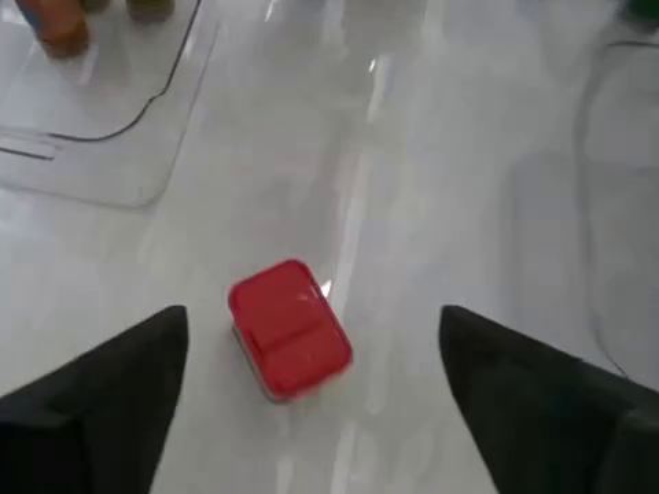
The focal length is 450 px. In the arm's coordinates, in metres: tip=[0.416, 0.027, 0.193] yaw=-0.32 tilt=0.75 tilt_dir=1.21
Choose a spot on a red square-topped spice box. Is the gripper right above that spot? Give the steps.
Red square-topped spice box: pixel (288, 330)
Where the gripper would land: (290, 383)
Offset right in the picture: about -0.001 m
Offset up in the picture: about 0.027 m
Picture right, in the arm's axes = (cos(yaw), sin(yaw)) = (cos(-0.32), sin(-0.32)) = (0.949, -0.315)
Picture up, in the arm's axes = (-sin(yaw), cos(yaw)) = (0.315, 0.949)
Move = offset right * picture right + offset up * picture up = -0.001 * (0.949, -0.315) + 0.027 * (0.315, 0.949) = (0.008, 0.026) m
Target = tip + move = (0.416, 0.027) + (0.008, 0.026) = (0.424, 0.053) m
Length of the move = sqrt(0.008^2 + 0.026^2) = 0.027 m
Lined up (within 0.02 m)? 0.027 >= 0.02, so no
